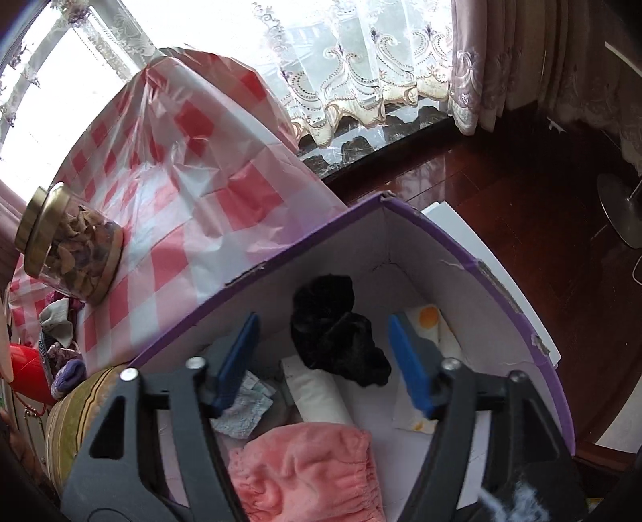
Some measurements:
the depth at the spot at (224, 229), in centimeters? 19.6
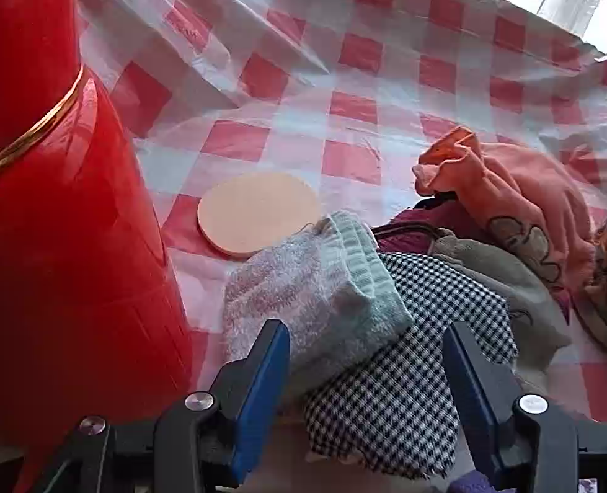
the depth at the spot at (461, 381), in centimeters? 9.0
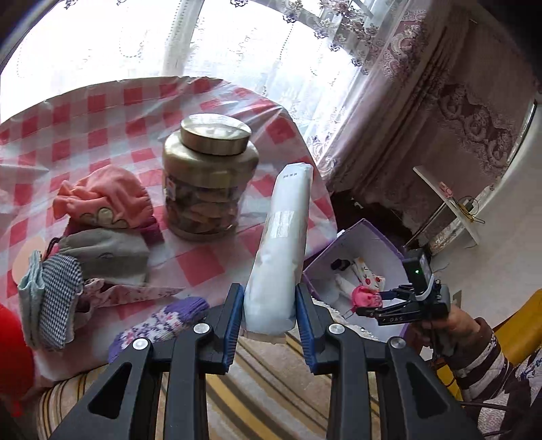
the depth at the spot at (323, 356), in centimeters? 6.7
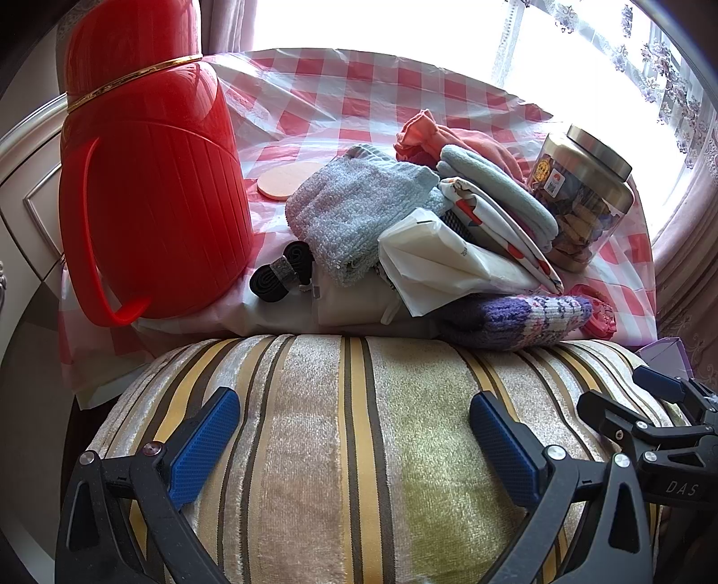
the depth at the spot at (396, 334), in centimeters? 18.2
